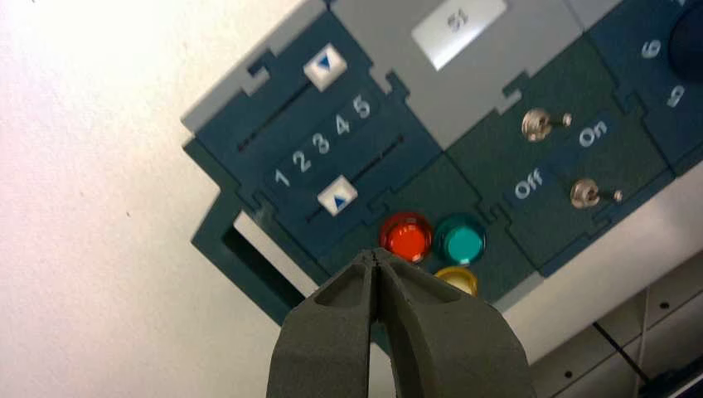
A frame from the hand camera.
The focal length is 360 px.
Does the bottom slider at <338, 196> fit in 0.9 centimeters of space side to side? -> No.
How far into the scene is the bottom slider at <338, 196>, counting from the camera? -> ~0.20 meters.
